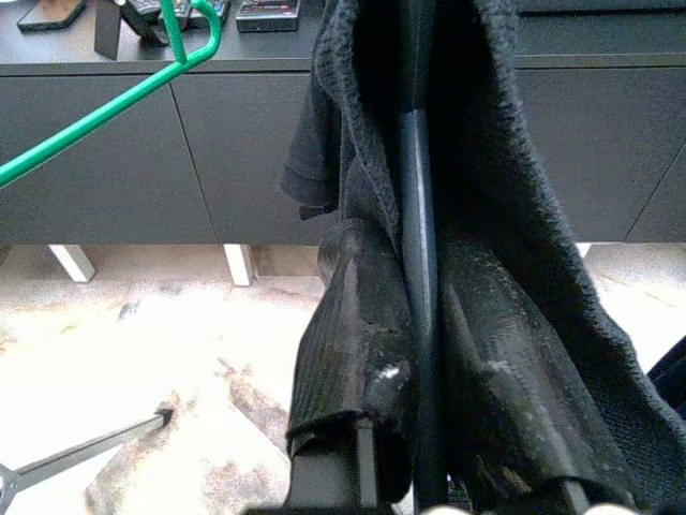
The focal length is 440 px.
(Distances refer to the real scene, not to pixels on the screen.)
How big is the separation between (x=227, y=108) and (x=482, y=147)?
59.0 cm

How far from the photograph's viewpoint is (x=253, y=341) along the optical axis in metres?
0.91

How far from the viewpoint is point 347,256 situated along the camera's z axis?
7.1 cm

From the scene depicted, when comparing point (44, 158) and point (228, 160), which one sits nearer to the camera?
point (44, 158)

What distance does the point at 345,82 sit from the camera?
0.230 ft

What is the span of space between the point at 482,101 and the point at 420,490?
0.196ft

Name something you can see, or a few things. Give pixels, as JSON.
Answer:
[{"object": "black hanger", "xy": [417, 214]}]

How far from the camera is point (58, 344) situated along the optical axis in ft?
3.00

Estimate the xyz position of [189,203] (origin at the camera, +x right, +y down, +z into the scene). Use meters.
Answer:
(-0.262, -0.084, 0.735)

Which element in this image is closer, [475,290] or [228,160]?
[475,290]

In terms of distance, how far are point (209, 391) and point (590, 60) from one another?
0.81 metres

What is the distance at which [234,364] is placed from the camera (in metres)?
0.87

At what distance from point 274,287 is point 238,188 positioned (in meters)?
0.35

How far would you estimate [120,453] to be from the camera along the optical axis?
2.444ft

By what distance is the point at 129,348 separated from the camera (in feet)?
2.98

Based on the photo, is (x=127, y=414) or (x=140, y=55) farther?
(x=127, y=414)

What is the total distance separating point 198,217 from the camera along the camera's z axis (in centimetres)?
75.4

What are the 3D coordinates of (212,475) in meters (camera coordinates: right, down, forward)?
(-0.215, 0.370, 0.710)
